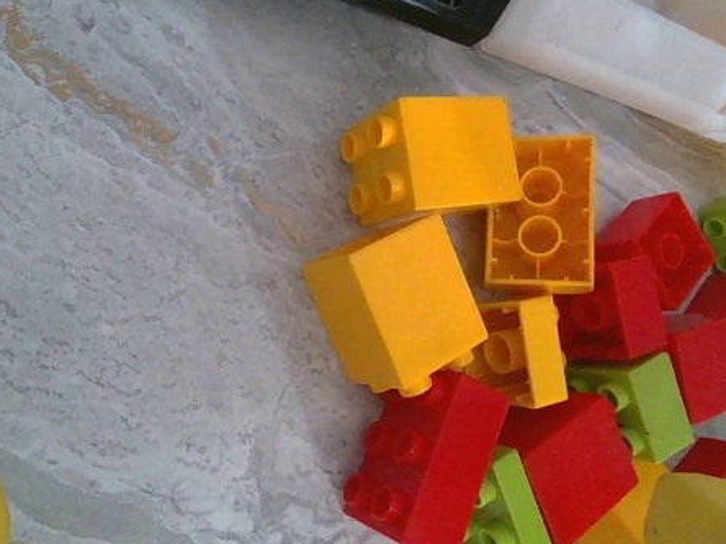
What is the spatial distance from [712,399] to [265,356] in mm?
156

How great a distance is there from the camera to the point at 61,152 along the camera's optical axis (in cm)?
16.1

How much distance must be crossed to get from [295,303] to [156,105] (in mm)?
69

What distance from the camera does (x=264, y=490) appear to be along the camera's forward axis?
180 millimetres

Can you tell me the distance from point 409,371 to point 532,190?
0.264 feet

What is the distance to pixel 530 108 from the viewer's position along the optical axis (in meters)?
0.242

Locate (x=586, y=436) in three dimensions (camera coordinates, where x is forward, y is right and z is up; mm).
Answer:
(198, 67, -50)

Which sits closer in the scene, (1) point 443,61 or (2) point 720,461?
(1) point 443,61

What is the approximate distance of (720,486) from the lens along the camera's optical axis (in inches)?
3.39

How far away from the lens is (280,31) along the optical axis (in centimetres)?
19.5

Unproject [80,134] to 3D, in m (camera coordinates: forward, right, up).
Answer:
(0.163, -0.074, 0.036)

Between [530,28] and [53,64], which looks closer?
[53,64]

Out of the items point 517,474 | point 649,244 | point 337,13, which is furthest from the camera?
point 649,244

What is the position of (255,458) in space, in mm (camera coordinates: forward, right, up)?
(179, -30, -53)

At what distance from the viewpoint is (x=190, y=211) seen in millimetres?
176

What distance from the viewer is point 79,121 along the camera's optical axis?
164 millimetres

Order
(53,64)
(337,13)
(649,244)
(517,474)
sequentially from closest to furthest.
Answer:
(53,64) < (517,474) < (337,13) < (649,244)

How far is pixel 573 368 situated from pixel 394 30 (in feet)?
0.431

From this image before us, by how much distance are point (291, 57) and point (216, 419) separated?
11.0 centimetres

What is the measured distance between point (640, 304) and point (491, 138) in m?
0.077

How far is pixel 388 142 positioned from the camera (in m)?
0.178

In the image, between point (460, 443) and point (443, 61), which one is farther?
point (443, 61)

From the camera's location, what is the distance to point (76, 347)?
0.159 metres
